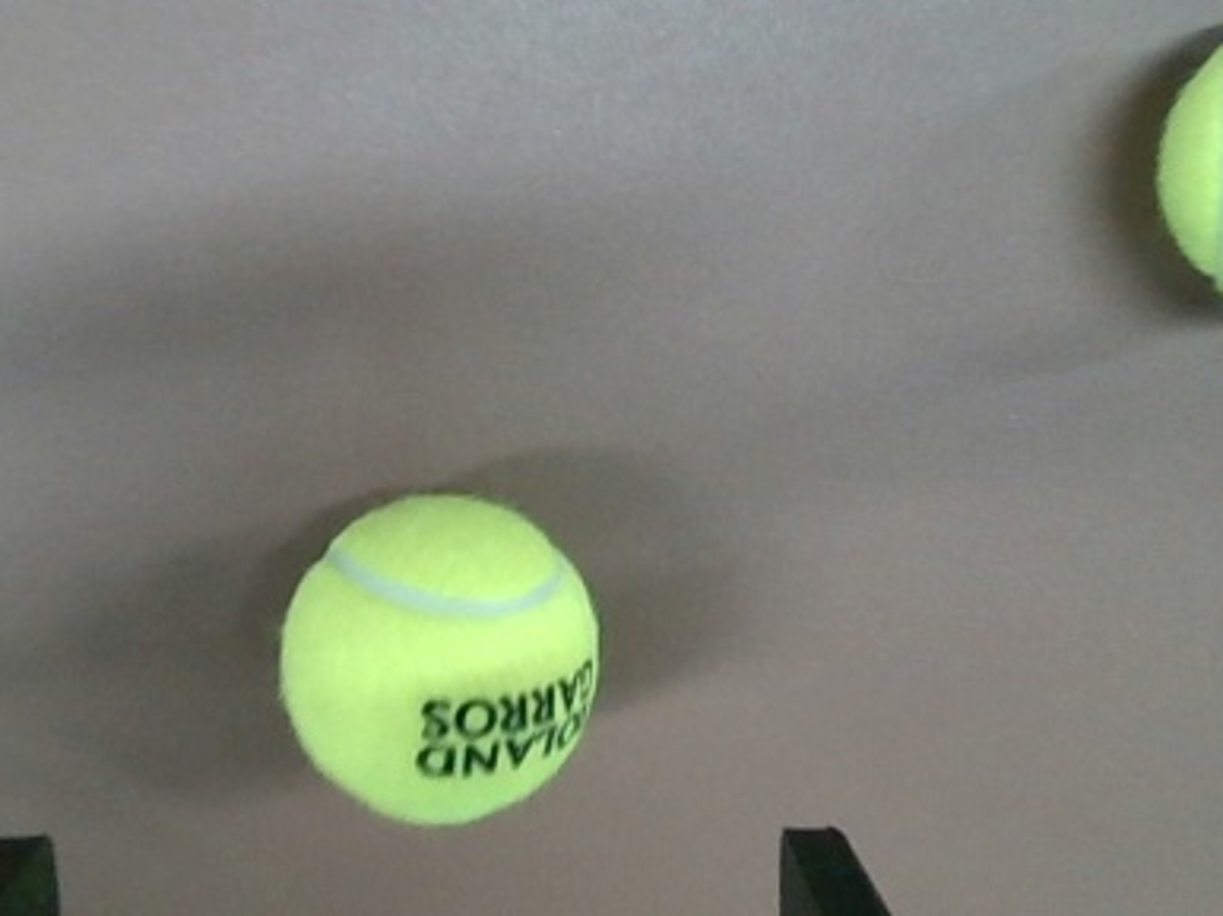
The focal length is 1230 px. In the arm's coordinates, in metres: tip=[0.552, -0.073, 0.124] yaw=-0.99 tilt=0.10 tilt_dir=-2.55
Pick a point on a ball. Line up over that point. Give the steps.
Ball: pixel (438, 657)
Going straight down, the gripper lands at: (441, 636)
Error right in the picture: about -0.001 m
Error up in the picture: about -0.004 m
Picture right, in the arm's axes = (cos(yaw), sin(yaw)) = (cos(-0.99), sin(-0.99)) = (0.549, -0.836)
Picture up, in the arm's axes = (-sin(yaw), cos(yaw)) = (0.836, 0.549)
Move = error right * picture right + error up * picture up = -0.001 * (0.549, -0.836) + (-0.004) * (0.836, 0.549) = (-0.004, -0.001) m
Goal = tip + move = (0.552, -0.073) + (-0.004, -0.001) = (0.548, -0.074) m
Length of the move = sqrt((-0.004)^2 + (-0.001)^2) = 0.004 m
Lined up before the move (within 0.02 m)? 0.004 < 0.02, so yes
